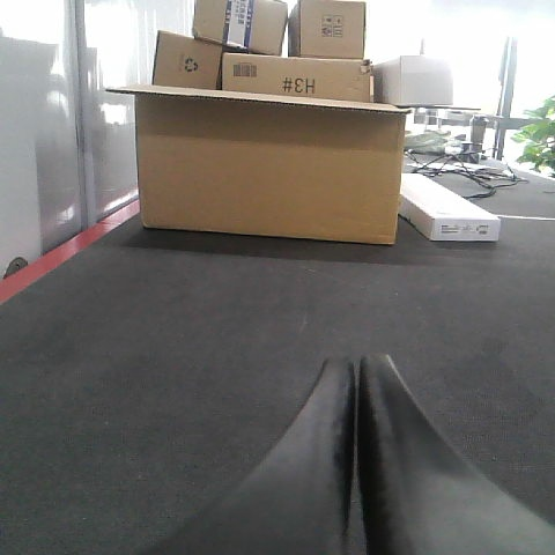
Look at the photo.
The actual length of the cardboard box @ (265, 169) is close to 43.7 centimeters.
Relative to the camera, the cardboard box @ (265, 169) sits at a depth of 95.6 centimeters.
